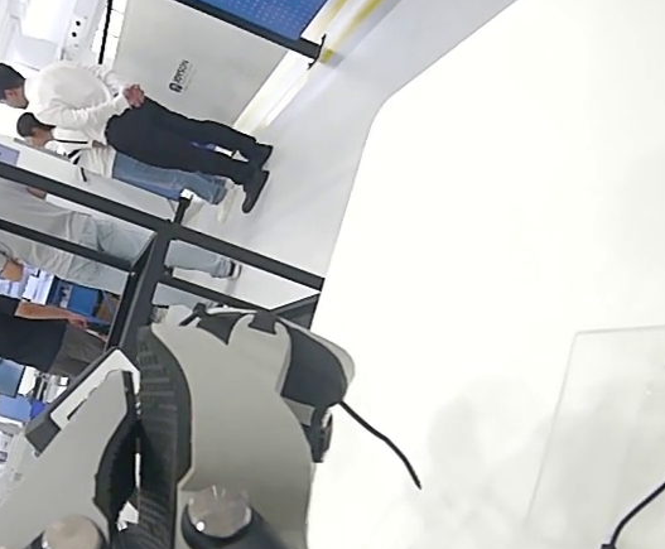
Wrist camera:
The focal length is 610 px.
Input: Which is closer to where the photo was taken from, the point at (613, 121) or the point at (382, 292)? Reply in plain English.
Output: That's the point at (613, 121).
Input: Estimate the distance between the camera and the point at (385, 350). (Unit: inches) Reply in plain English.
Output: Depth: 20.0 inches.
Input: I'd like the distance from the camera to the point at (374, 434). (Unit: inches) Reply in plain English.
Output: It's roughly 18.8 inches from the lens.
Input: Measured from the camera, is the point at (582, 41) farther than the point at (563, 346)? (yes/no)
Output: Yes
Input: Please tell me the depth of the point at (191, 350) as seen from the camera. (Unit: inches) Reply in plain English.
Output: It's roughly 4.1 inches from the lens.
